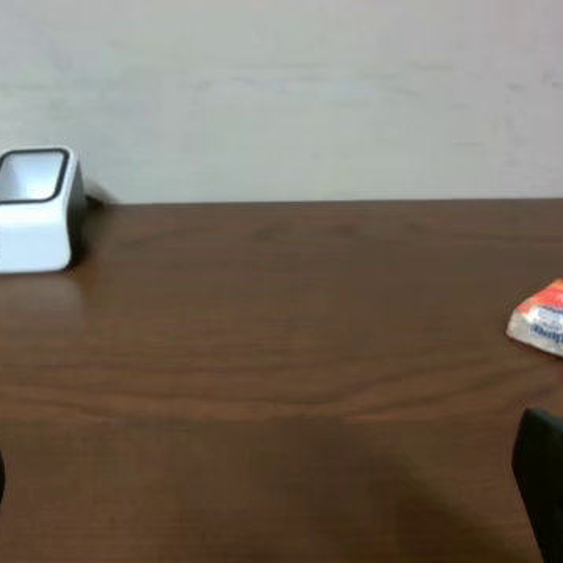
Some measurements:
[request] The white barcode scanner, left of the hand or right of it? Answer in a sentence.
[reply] It's left for the white barcode scanner.
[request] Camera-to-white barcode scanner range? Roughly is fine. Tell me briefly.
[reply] Close to 451 mm.
